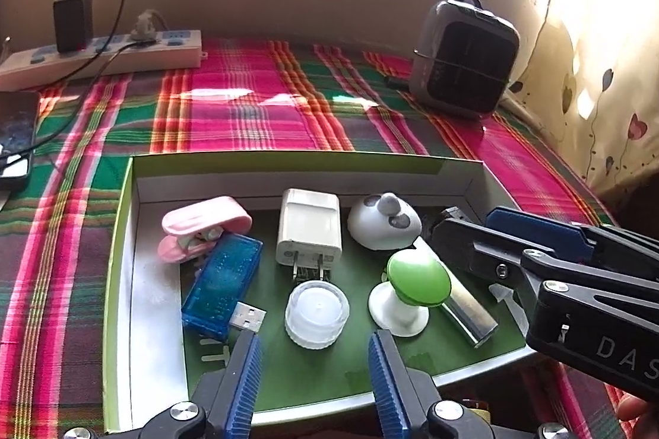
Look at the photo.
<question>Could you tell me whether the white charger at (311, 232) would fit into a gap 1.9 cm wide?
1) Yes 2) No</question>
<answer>2) No</answer>
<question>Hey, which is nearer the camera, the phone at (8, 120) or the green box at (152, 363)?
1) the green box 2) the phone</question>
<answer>1) the green box</answer>
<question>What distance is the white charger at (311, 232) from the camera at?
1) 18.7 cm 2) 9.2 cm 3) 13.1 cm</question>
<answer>1) 18.7 cm</answer>
